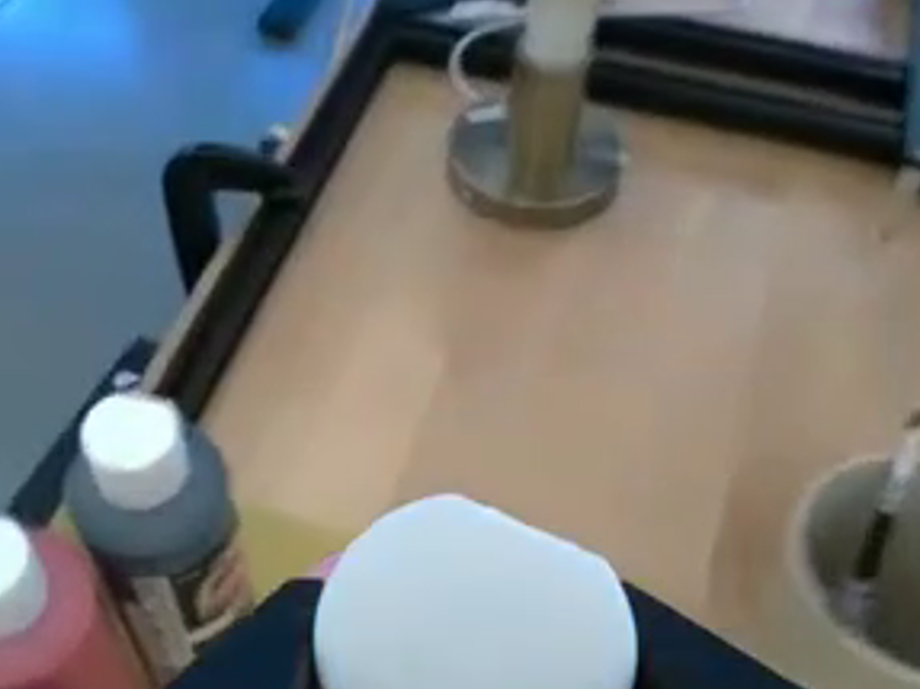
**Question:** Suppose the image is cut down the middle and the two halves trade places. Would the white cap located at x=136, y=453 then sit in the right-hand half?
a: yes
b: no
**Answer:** a

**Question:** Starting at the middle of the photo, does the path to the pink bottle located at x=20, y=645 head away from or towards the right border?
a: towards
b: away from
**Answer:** b

